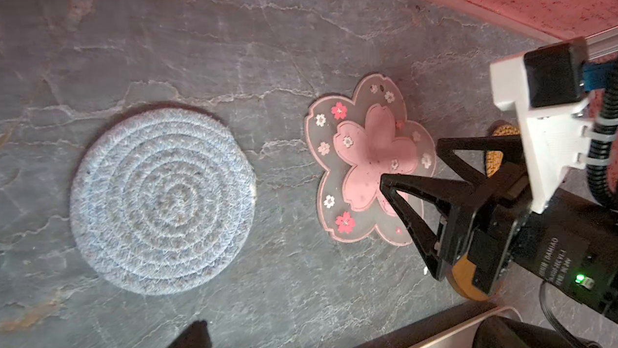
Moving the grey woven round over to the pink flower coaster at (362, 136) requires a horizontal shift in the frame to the right.
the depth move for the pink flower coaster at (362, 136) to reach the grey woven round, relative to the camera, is closer
